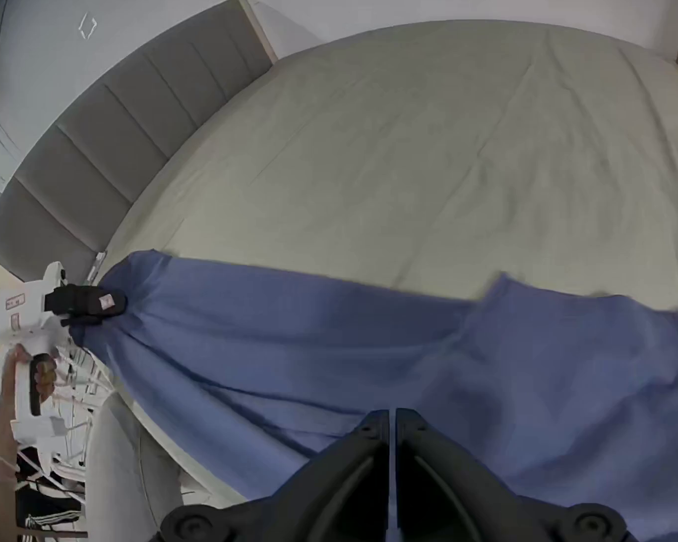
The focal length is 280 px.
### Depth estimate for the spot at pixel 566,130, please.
21.2 centimetres

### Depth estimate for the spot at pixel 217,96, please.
79.8 centimetres

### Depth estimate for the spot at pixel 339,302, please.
20.4 centimetres

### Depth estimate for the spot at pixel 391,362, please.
16.5 centimetres

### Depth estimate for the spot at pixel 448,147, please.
25.5 centimetres

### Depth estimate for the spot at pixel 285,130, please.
42.0 centimetres

